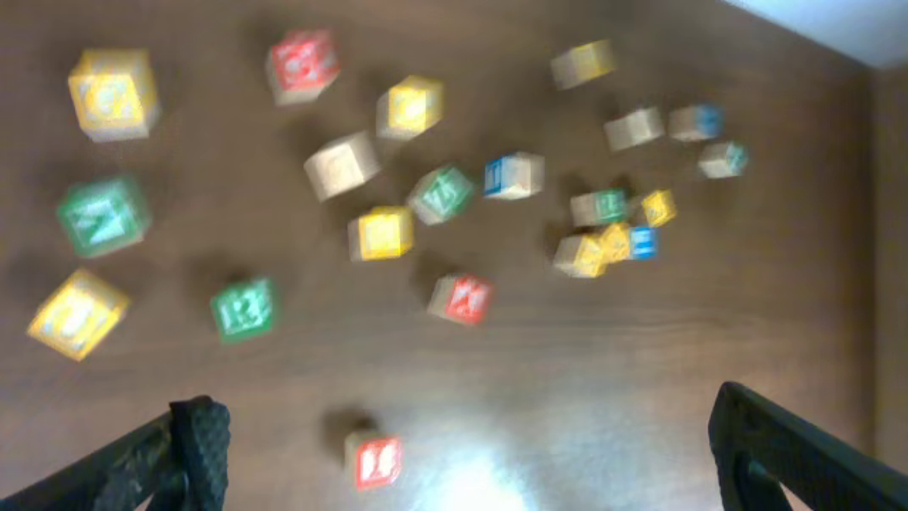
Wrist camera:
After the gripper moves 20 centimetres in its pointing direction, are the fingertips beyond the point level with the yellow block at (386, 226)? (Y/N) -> N
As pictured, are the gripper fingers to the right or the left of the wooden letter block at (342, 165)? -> right
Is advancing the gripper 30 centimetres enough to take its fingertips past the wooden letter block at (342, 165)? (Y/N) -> Y
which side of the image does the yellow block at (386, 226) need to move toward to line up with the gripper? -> right
